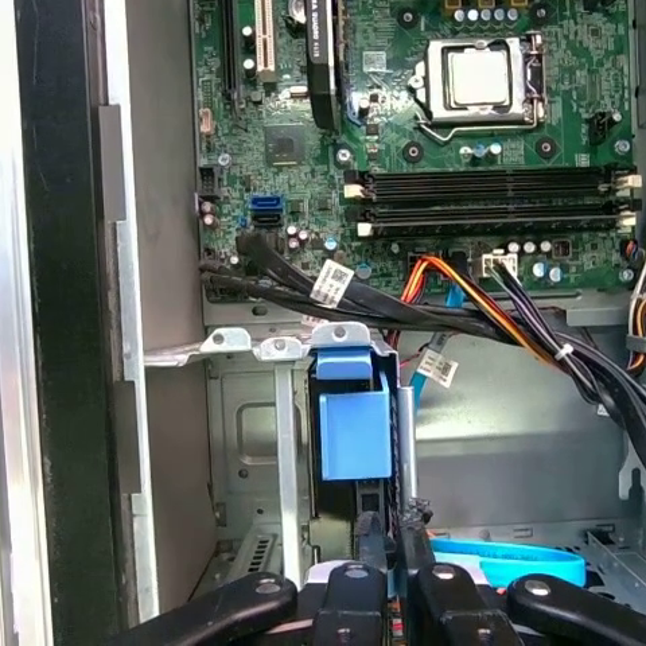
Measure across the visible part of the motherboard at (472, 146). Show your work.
True size: about 24.3 cm
Edge pixels: (198, 146), (633, 146)
Size in pixels = 633 - 198 = 435 px
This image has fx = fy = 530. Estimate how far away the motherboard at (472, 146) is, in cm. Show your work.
Depth = focal length * true size / size in pixels = 530 * 24.3 / 435 = 29.6 cm
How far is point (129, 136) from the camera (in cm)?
14.7
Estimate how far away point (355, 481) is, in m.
0.164
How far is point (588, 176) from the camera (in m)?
0.292
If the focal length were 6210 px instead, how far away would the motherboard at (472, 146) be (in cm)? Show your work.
Depth = focal length * true size / size in pixels = 6210 * 24.3 / 435 = 346.9 cm
